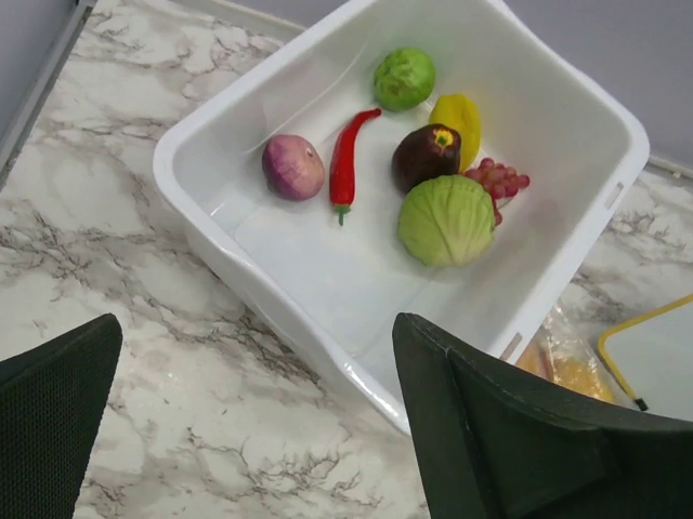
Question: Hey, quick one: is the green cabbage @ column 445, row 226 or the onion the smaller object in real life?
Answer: the onion

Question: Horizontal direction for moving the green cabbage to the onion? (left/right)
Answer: left

